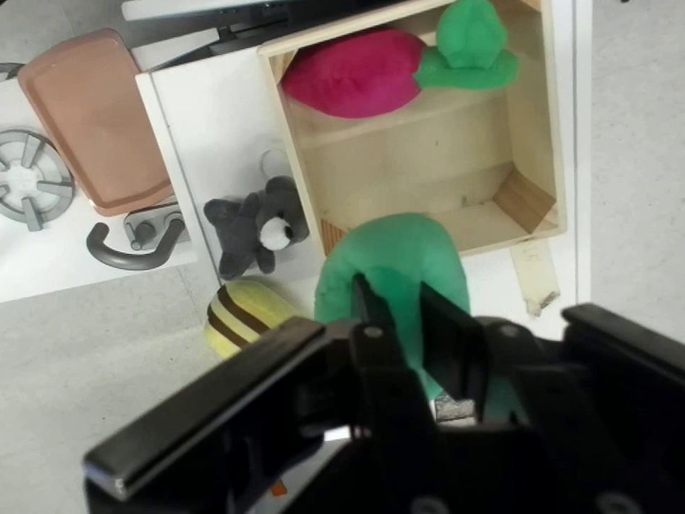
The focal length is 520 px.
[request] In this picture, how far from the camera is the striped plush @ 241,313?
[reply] 31.5cm.
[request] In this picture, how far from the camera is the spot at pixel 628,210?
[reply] 127.0cm.
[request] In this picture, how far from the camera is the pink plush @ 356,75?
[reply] 26.0cm.
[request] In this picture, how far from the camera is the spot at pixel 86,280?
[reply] 77.1cm.
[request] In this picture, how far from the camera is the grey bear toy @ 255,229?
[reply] 31.4cm.
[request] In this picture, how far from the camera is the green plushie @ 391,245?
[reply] 17.2cm.
